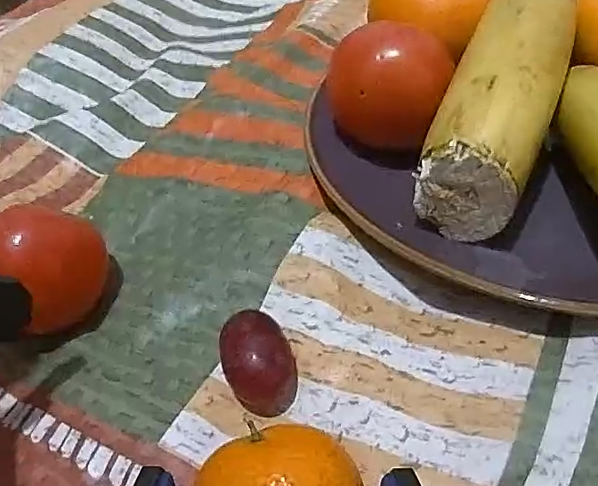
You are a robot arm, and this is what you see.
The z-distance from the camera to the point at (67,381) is 0.155 m.
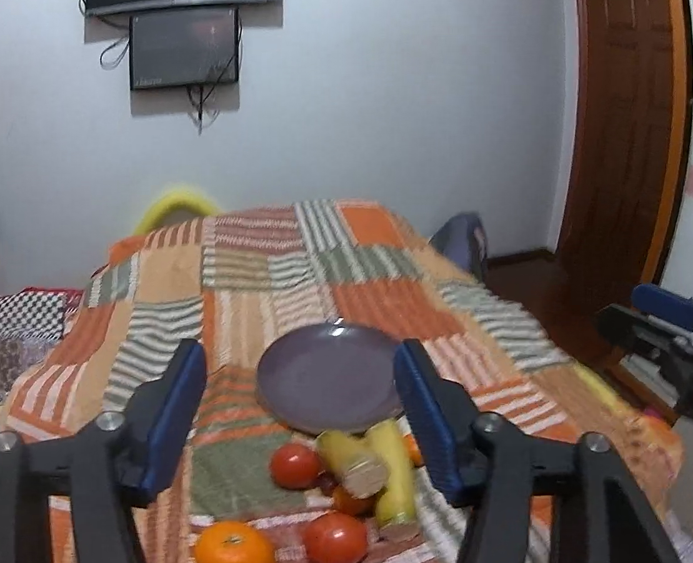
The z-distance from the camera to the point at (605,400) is 0.428 m.
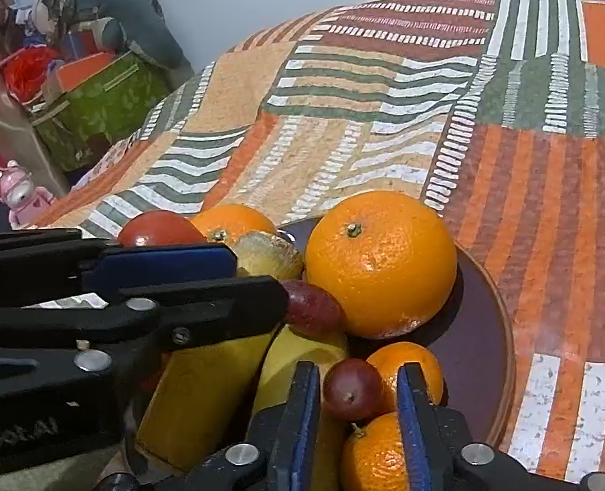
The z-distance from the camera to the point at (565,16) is 0.347 m.
